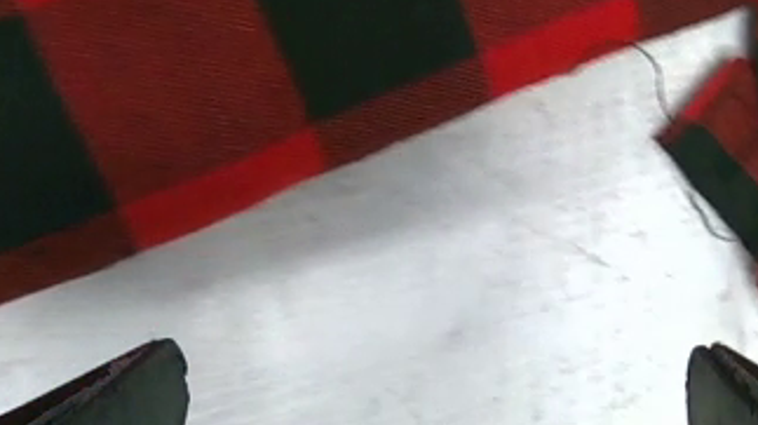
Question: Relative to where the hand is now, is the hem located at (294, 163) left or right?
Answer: For the hem located at (294, 163), it's left.

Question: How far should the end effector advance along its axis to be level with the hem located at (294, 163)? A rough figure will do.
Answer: 0.05 m from the fingertips.

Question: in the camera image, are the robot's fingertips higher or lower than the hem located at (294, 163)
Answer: The robot's fingertips are lower in the camera image.

